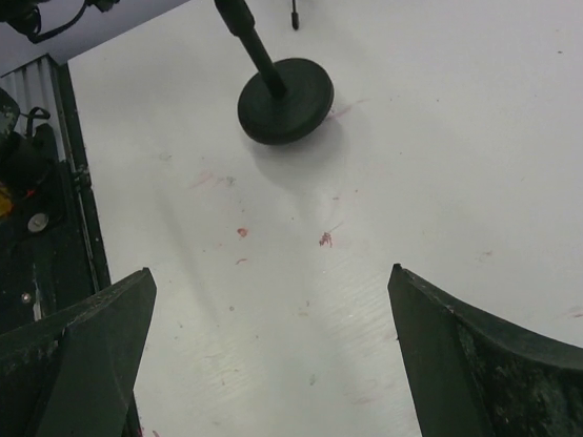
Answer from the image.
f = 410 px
how far apart the spot at pixel (542,360) and the spot at pixel (158,33)
1: 2.218 m
2: 0.751 m
3: 3.812 m
4: 1.291 m
=> 2: 0.751 m
Depth to the spot at pixel (282,421), please.
1: 0.199 m
2: 0.114 m
3: 0.348 m
=> 3: 0.348 m
Compare the spot at pixel (479,74) with the spot at pixel (158,33): which one is closer to the camera?
1: the spot at pixel (158,33)
2: the spot at pixel (479,74)
=> 2: the spot at pixel (479,74)
What depth does the camera see the spot at pixel (162,158) at?
1: 0.252 m
2: 1.146 m
3: 0.118 m
4: 0.538 m
=> 4: 0.538 m
